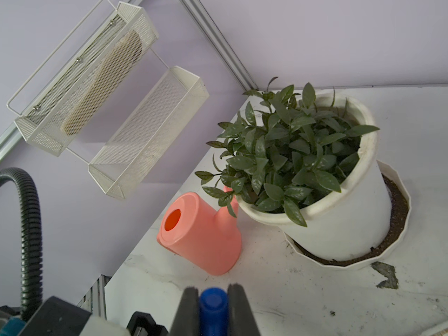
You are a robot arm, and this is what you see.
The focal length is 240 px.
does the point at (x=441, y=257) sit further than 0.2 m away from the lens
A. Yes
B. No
A
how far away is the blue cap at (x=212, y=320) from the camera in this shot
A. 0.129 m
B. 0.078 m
B
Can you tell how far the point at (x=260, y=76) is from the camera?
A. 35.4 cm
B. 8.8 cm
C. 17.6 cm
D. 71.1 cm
D
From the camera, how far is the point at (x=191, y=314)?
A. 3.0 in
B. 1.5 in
A
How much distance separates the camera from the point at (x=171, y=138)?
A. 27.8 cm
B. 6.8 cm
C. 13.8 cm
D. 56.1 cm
D
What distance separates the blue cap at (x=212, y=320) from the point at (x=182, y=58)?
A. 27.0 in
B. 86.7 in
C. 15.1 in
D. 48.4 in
A
